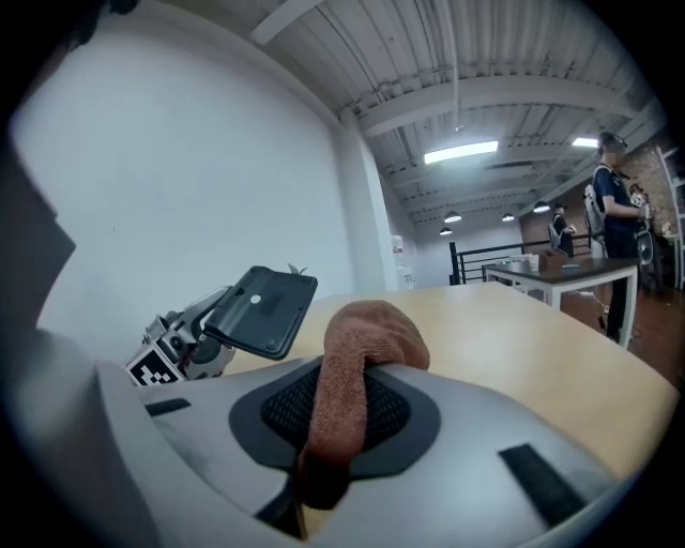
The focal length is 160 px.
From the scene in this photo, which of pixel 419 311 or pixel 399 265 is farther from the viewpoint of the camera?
pixel 399 265

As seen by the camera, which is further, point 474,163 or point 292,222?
point 474,163

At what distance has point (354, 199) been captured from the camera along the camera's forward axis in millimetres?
1586

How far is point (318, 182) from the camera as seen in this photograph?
47.87 inches

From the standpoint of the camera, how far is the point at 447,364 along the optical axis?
0.678ft

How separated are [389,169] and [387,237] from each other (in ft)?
7.656

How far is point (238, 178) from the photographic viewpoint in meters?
0.645

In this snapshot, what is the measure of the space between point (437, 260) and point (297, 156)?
5378 millimetres

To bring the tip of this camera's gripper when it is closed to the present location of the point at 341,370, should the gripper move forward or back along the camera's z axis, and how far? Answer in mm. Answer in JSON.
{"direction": "back", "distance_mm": 27}

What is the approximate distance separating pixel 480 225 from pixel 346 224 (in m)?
5.492

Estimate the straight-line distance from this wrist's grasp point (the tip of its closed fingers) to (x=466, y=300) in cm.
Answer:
60.1

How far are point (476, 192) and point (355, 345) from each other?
601.8 cm

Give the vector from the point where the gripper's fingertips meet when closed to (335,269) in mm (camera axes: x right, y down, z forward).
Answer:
(-44, -76, 1176)

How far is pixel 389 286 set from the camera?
5.238 feet

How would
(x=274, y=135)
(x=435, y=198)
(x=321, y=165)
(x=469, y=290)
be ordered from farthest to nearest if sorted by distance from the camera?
(x=435, y=198) > (x=321, y=165) > (x=274, y=135) > (x=469, y=290)

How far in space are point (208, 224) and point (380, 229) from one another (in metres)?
1.463

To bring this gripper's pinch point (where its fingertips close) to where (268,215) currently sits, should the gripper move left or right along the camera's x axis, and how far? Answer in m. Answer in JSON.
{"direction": "left", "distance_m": 0.390}

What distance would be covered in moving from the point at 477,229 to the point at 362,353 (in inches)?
252.54

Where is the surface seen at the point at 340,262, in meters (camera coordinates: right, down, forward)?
(-0.008, -0.079, 1.364)

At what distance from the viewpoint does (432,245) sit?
16.555 ft

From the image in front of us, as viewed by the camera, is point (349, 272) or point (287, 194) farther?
point (349, 272)

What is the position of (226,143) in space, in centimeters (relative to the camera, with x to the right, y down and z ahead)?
(-57.7, -64.1, 57.3)

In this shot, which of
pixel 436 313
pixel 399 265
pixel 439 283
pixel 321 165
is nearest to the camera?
pixel 436 313

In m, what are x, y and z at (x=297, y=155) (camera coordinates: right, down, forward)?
(-0.332, -0.862, 1.020)

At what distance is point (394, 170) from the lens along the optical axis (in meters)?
3.197

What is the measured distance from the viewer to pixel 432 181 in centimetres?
362.1

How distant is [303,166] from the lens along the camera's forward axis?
1074 millimetres
